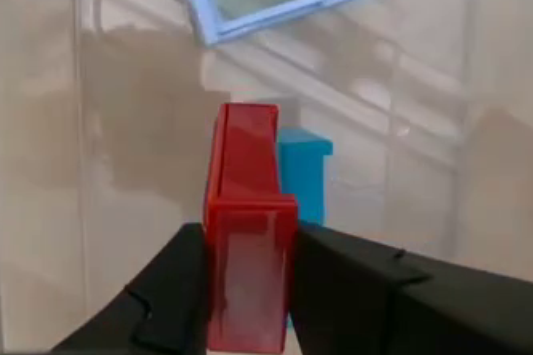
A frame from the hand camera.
Q: At which pixel can you see the teal rectangle, and how far away, in cm?
A: (x=303, y=178), 17 centimeters
